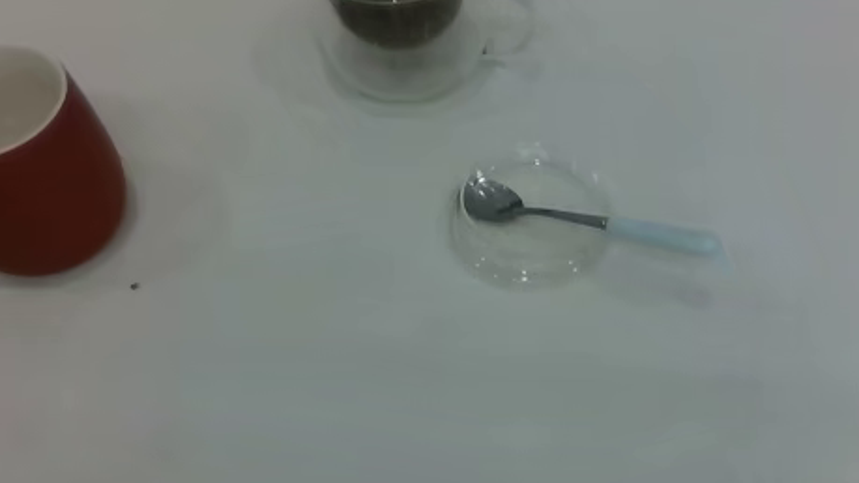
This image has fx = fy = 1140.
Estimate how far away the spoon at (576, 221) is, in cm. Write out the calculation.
Actual size ~ 13.6 cm
Endpoints: (462, 192), (712, 256)
Apparent size = sqrt((712 - 462)**2 + (256 - 192)**2) = 258 px
Distance from the camera = focal length * actual size / apparent size = 1140 * 13.6 / 258 = 60.1 cm
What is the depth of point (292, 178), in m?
0.619
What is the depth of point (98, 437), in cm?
54.0
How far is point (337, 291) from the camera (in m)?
0.579
